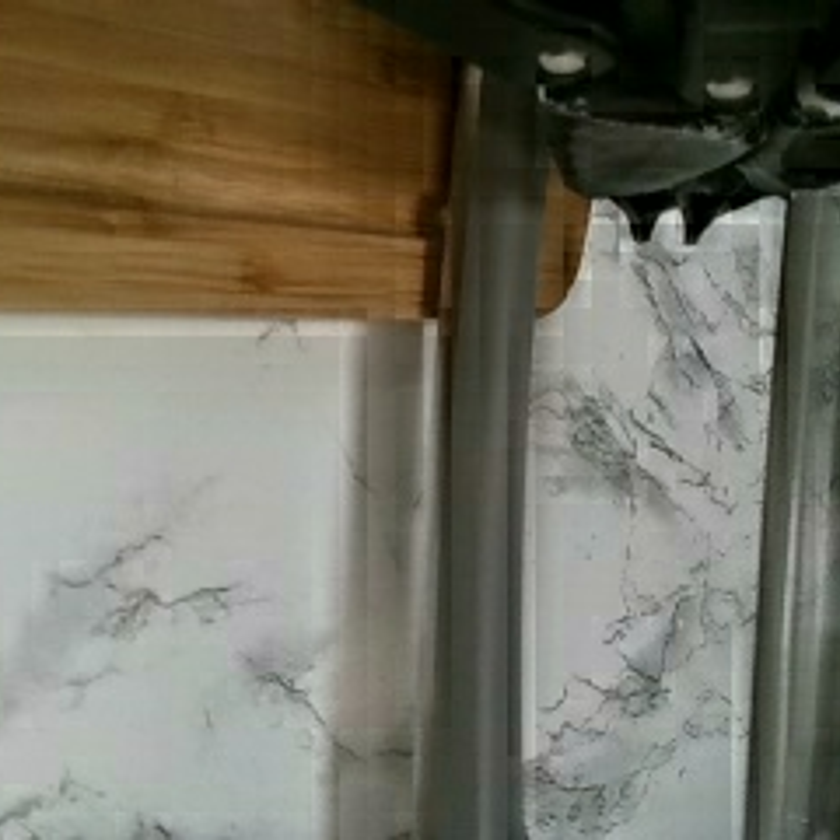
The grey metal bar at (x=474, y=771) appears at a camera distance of 0.179 m.
